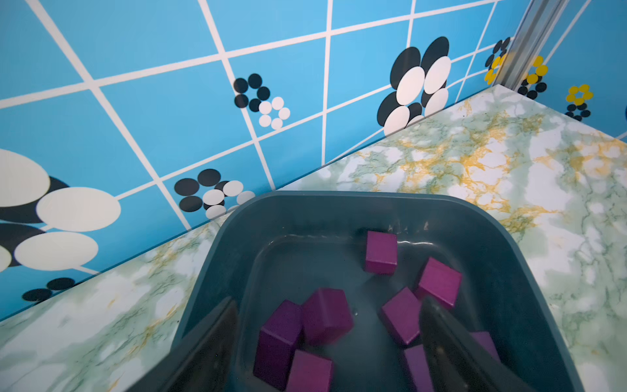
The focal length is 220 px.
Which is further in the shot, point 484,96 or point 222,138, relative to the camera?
point 484,96

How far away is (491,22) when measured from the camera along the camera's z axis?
0.354 metres

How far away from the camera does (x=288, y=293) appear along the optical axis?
219 millimetres

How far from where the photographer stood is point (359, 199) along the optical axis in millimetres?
208

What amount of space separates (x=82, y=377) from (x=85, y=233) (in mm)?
120

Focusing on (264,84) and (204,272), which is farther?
(264,84)

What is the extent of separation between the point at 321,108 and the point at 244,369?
0.265 m

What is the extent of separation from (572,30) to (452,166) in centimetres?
32.5

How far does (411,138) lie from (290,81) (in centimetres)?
21.0

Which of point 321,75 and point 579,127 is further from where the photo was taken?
point 579,127

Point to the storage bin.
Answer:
(338, 196)

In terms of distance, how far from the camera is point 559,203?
0.858ft

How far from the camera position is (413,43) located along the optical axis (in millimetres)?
297

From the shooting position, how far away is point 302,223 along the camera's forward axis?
0.794ft

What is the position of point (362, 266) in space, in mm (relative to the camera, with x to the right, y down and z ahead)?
(41, 81, 230)

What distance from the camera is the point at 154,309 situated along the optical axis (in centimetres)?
21.9

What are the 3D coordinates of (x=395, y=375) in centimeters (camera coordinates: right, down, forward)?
(5.7, 14.4, 17.5)

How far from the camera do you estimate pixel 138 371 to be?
190mm
